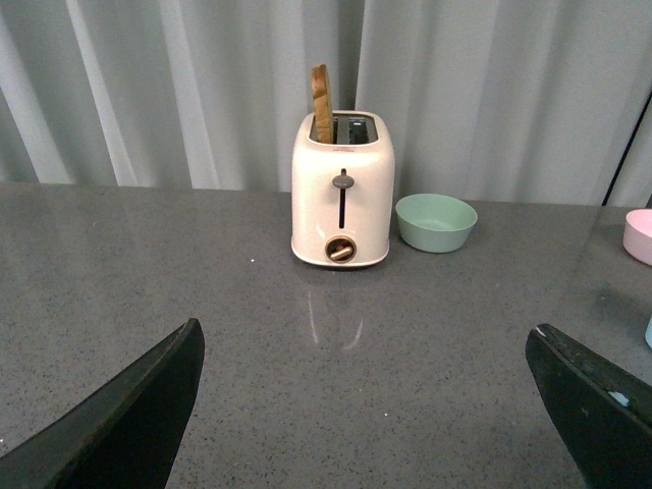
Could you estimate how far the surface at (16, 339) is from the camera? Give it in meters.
0.440 meters.

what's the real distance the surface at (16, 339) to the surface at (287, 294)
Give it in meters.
0.302 meters.

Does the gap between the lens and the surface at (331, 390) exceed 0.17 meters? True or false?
True.

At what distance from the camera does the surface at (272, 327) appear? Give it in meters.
0.459 meters.

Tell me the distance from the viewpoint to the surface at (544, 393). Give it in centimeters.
9.3 centimeters.

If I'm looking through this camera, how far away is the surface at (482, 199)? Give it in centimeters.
77.0 centimeters.

